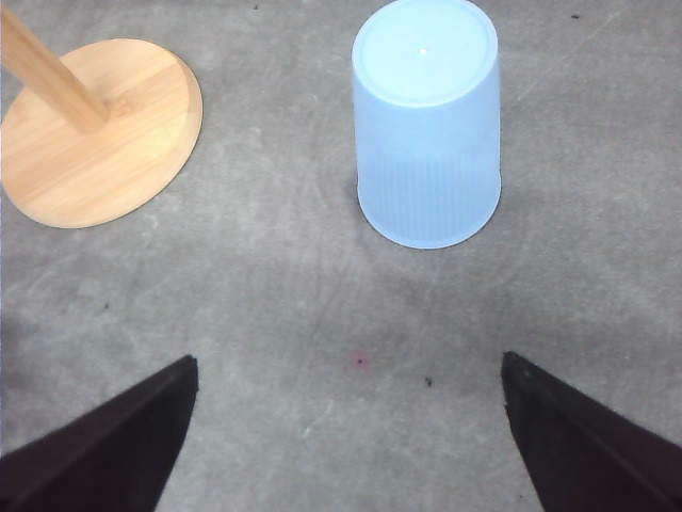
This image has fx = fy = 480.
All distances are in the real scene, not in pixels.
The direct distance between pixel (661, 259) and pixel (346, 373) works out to 6.8 inches.
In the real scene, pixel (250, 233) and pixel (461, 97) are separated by 6.3 inches, point to point.
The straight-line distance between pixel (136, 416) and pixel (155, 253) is 8.8 inches.
